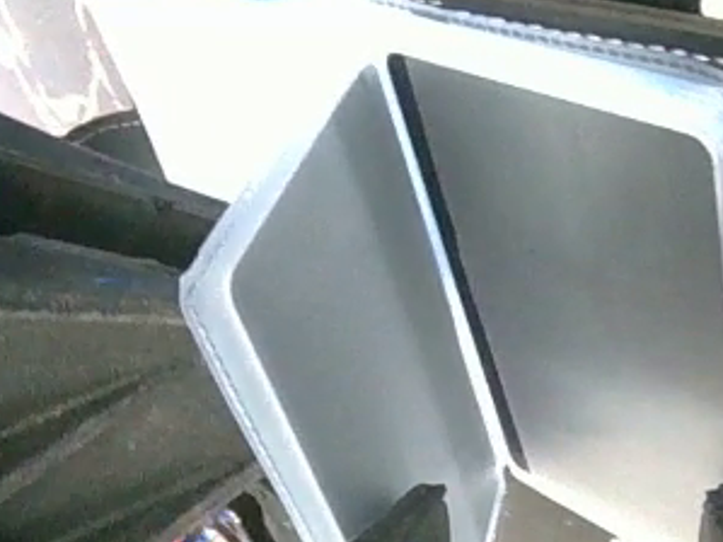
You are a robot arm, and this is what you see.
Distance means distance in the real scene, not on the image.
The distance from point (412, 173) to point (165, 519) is 0.061 metres.
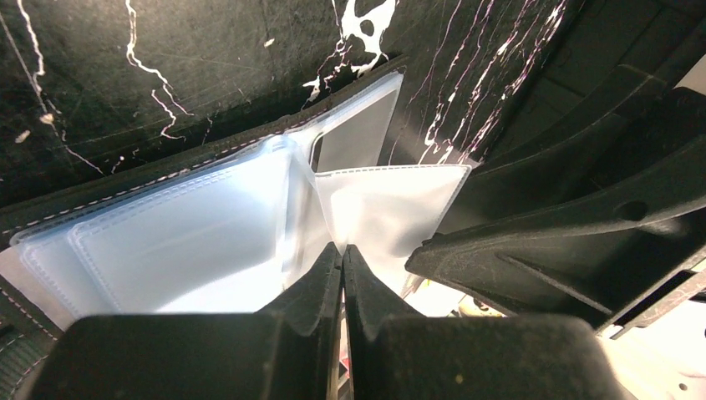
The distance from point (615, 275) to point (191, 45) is 0.165 metres.
